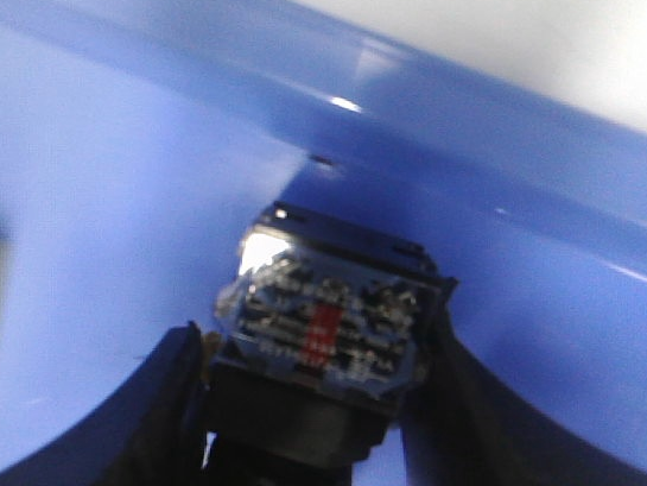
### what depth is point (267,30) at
11.3 centimetres.

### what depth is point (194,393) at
10.5 centimetres.

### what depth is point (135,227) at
13.4 centimetres.

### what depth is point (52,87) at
12.8 centimetres.

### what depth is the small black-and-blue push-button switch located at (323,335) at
10.3 centimetres.

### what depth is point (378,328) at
10.3 centimetres.

